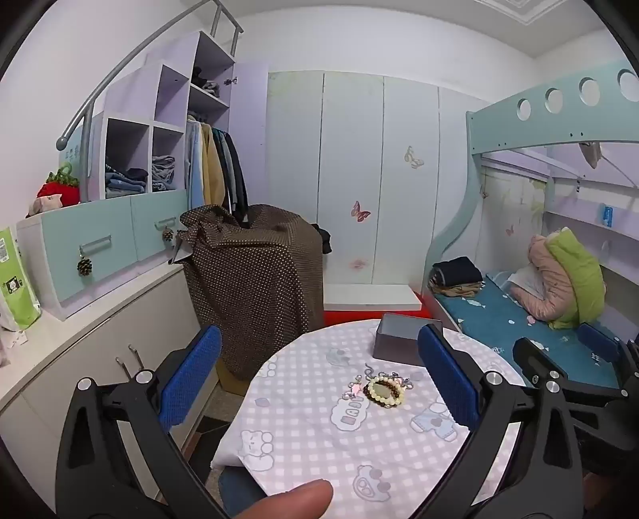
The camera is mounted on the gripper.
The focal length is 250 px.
The grey box at pixel [395, 343] is how far from the camera in cm? Digits only. -> 46.1
Tell me the distance from the viewpoint to the desk at pixel [399, 458]. In cm, please. Digits only. -> 24.8
What's the camera's distance to the jewelry at pixel [380, 387] in cm? Digits only. -> 39.5
How much is the distance from the point at [428, 430] to the grey box at pixel [395, 343] in cm? Digits only. -> 20.0
Taking 40 cm as the threshold, is the point at [349, 337] beyond it from the camera? -> Yes
does the camera sit more than 70 cm from the point at [428, 430] -> No
